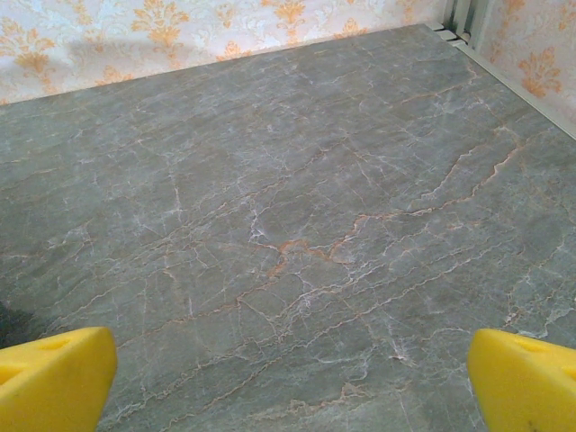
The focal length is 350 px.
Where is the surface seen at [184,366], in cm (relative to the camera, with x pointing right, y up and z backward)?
(-5.1, -7.2, -16.4)

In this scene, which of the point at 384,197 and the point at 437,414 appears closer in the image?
the point at 437,414

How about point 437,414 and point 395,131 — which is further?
point 395,131

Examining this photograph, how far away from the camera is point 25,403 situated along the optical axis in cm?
6.4

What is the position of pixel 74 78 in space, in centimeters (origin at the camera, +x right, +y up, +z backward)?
(-24.5, 15.1, -39.3)

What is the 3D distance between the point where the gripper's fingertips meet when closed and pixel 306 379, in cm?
7.3

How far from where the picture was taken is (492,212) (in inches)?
8.05

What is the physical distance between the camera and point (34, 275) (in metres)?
0.209

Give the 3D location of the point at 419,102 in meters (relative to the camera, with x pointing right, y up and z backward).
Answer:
(0.105, 0.091, -0.288)

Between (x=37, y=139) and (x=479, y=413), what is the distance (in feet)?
1.237

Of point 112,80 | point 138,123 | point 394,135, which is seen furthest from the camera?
point 112,80

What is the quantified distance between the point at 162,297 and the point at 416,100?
0.243 meters

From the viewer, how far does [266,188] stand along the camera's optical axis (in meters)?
0.238

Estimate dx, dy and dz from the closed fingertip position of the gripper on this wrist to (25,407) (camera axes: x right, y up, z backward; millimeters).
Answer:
(-49, -1, 29)

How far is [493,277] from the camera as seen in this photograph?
0.177 metres

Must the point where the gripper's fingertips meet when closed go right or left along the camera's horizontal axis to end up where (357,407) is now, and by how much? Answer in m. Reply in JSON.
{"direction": "right", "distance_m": 0.027}

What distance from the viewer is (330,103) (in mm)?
298

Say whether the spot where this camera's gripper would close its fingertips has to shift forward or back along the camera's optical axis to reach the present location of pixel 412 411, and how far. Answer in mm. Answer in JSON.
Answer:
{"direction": "forward", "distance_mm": 49}

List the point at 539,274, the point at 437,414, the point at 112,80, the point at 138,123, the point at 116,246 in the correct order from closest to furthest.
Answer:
the point at 437,414 < the point at 539,274 < the point at 116,246 < the point at 138,123 < the point at 112,80

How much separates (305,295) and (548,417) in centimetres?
12.3

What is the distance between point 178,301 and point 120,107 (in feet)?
0.760

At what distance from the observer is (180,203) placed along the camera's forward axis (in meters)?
0.236

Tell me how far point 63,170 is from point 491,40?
1.472 ft

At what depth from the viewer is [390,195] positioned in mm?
222

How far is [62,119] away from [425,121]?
0.326 m

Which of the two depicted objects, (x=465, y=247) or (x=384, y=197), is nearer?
(x=465, y=247)

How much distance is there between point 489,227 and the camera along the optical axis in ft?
0.649
